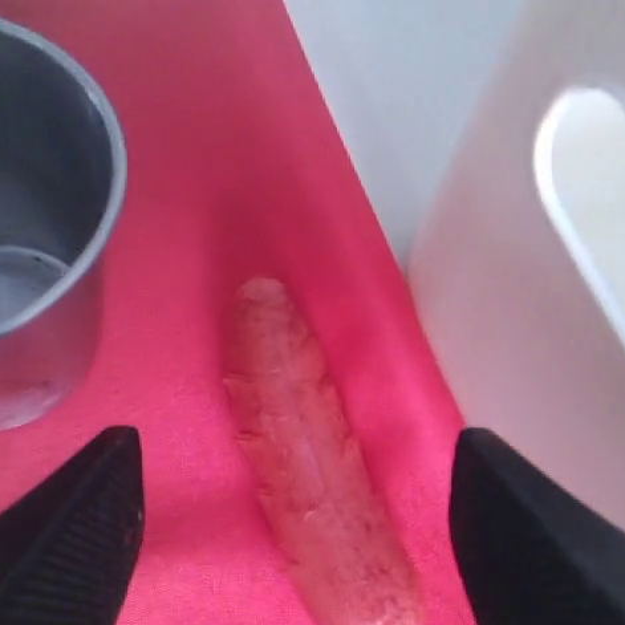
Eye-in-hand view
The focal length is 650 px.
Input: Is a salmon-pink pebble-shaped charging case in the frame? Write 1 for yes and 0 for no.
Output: 0
Input: Distance and direction, both horizontal and vertical, from the gripper's aim to the red cloth near 206,159? I need it in centimeters. Answer "null" if you can't see it.
Output: left: 2.9, then up: 3.9
